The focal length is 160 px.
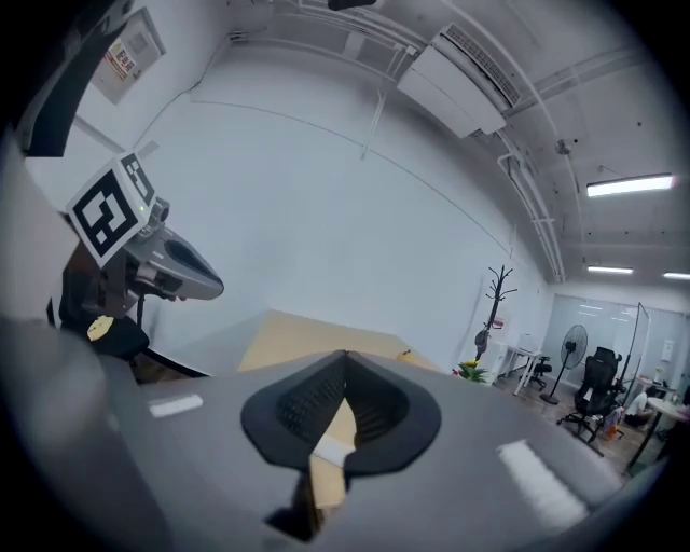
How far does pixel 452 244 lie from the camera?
56.62 inches

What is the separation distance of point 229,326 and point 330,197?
3.698ft

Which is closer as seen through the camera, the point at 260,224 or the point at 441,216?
the point at 260,224

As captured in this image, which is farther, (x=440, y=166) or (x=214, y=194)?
(x=440, y=166)

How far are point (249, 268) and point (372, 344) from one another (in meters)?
0.923

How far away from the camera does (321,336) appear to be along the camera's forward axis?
0.859m

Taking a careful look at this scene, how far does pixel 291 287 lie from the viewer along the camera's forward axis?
3.441ft

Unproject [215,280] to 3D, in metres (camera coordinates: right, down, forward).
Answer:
(-0.180, 0.011, 0.186)

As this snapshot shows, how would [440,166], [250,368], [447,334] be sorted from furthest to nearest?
[447,334]
[440,166]
[250,368]

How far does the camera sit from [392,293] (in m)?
1.276

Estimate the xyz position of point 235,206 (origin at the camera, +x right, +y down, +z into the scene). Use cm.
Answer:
(-72.4, -43.0, 89.3)

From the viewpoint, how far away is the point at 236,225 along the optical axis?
2.981 ft

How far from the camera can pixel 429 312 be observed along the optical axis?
1.422 meters

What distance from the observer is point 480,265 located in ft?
5.316

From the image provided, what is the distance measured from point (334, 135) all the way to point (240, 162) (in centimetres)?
71.3

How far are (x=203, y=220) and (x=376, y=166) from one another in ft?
4.319

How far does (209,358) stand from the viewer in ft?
2.915

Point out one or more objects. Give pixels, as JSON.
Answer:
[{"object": "roll", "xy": [334, 451]}]
